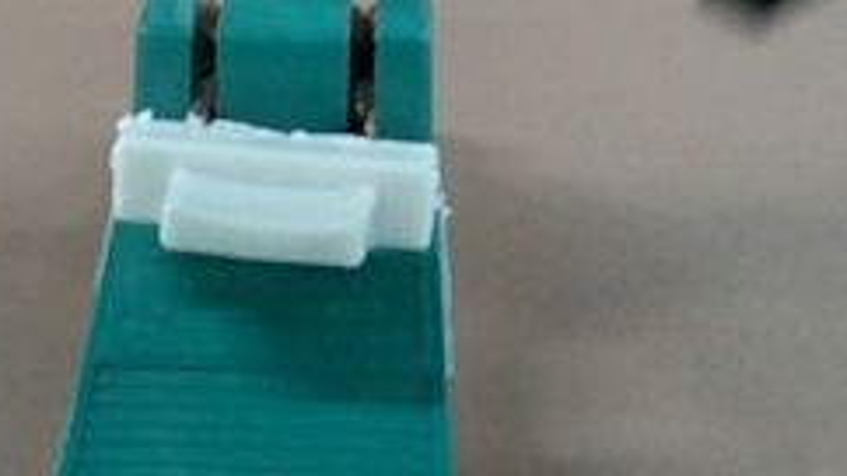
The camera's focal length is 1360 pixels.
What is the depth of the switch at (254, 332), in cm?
16.1
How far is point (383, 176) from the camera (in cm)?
15.5
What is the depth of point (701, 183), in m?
0.235
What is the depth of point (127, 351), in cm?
15.9
